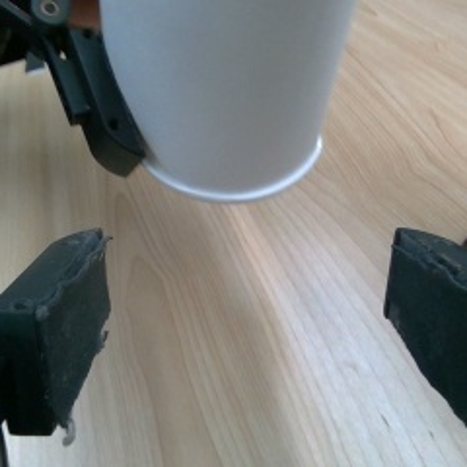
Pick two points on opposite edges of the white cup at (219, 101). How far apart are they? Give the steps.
Physical span ≈ 5.7 cm
Endpoints: (127, 101), (327, 101)
Span in the image = 327 - 127 = 200 px
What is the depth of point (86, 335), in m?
0.081
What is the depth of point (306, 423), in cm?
17.6
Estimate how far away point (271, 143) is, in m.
0.120
